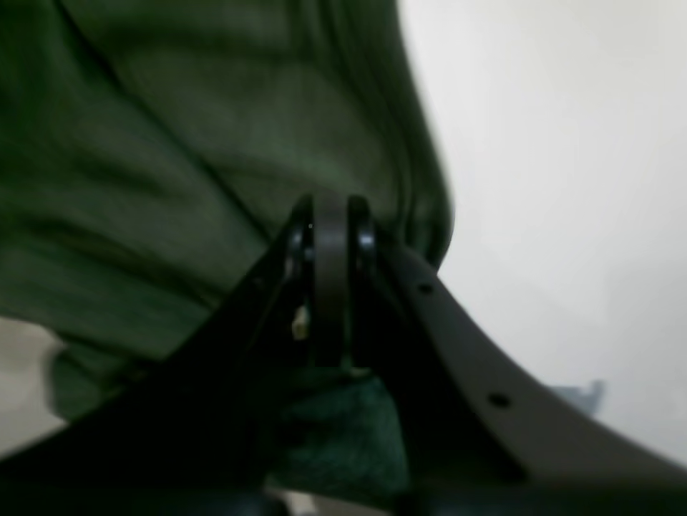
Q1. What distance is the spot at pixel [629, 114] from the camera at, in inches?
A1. 5.3

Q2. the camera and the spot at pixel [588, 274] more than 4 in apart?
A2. Yes

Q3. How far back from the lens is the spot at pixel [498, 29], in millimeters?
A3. 132

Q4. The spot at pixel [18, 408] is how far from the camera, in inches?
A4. 7.2

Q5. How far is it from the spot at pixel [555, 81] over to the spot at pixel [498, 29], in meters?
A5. 0.026

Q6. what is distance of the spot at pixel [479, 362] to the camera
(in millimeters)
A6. 63

